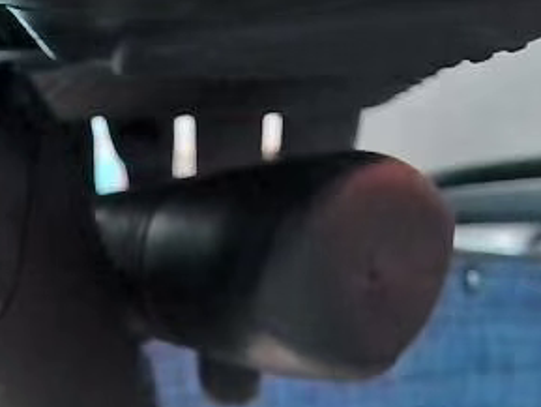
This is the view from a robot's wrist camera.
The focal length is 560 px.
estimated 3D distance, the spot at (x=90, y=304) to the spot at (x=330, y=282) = 0.028 meters.
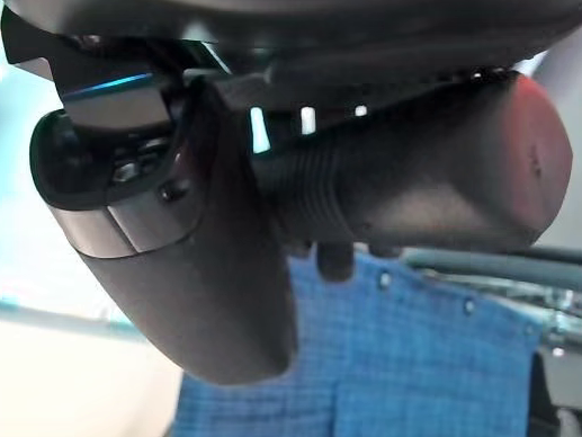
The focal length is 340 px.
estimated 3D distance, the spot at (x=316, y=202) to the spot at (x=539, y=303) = 0.368 meters.
